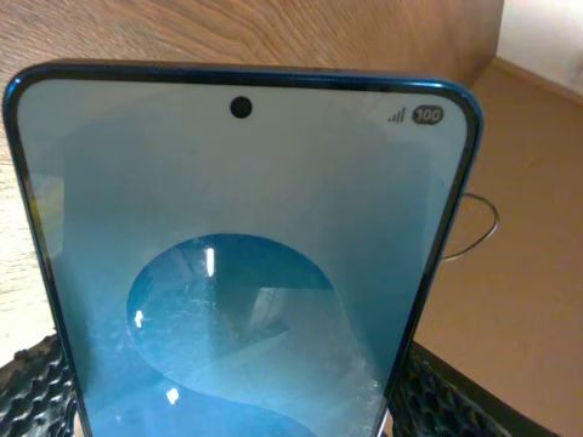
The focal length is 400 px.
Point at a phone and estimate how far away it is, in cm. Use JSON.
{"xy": [242, 192], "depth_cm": 6.9}
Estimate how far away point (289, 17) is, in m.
0.225
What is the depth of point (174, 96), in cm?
6.2
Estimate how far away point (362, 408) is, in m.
0.091
